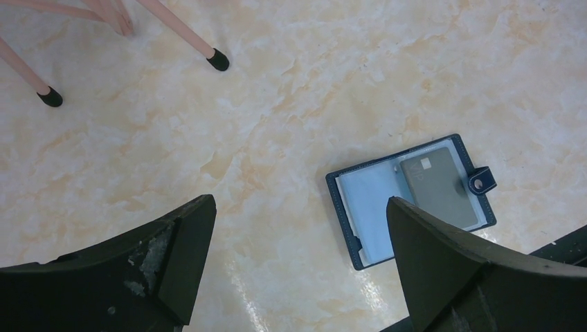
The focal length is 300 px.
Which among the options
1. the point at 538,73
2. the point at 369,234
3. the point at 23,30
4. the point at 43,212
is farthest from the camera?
the point at 23,30

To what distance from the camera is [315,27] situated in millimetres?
366

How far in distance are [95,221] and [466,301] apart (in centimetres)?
40.9

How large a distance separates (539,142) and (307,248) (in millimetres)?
276

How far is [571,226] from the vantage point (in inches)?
11.95

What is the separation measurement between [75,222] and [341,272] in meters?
0.327

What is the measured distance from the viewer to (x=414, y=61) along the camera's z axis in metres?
0.346

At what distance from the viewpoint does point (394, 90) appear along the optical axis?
34.4cm

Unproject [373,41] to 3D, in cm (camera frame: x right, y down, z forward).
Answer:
(8.9, -14.9, 35.5)

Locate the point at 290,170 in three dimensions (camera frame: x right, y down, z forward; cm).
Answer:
(-0.9, 0.5, 34.4)

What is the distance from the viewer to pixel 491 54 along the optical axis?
337 millimetres

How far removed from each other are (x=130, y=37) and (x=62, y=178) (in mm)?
203

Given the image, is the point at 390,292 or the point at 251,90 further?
the point at 251,90

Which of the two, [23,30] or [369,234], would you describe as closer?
[369,234]

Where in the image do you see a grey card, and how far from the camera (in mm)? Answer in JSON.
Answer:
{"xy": [439, 187], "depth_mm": 312}

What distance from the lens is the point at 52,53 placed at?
403 millimetres

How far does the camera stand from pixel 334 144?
343mm

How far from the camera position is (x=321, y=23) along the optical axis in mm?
365
